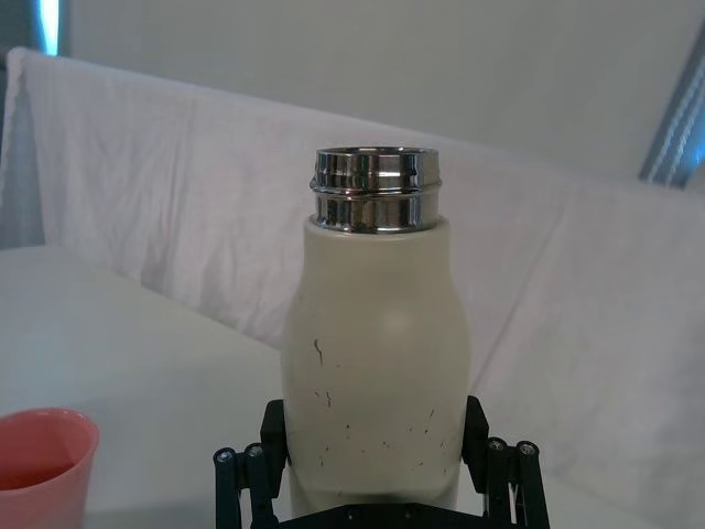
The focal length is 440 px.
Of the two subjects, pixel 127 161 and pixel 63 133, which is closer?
pixel 127 161

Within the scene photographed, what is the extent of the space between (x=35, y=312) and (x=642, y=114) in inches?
33.22

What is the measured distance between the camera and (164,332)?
0.551 m

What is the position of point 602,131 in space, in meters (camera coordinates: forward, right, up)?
(0.633, 0.361, 0.206)

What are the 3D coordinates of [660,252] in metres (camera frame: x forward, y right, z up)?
(0.425, 0.300, 0.018)

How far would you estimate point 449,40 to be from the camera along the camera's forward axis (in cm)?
71.1

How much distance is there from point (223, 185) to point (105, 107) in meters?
0.275

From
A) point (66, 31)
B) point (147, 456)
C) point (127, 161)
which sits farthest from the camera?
point (66, 31)

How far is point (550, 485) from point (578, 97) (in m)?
0.537

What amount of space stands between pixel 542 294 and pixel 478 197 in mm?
128

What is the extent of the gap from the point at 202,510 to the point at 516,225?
0.401 meters

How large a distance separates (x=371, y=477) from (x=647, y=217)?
41.7 cm

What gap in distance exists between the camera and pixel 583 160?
65.2 cm

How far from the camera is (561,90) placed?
2.138 feet

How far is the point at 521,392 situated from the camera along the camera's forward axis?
1.647 feet

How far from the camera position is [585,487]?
1.609ft

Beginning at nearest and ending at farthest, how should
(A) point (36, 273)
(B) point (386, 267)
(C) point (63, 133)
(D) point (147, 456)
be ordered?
(B) point (386, 267), (D) point (147, 456), (A) point (36, 273), (C) point (63, 133)

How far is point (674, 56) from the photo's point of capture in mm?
574

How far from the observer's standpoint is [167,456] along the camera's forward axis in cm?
36.3

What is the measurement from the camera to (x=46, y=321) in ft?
1.692

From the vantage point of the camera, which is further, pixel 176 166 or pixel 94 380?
pixel 176 166

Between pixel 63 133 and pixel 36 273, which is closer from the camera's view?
pixel 36 273

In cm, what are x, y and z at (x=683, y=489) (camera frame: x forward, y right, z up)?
(45.1, 34.2, -22.9)
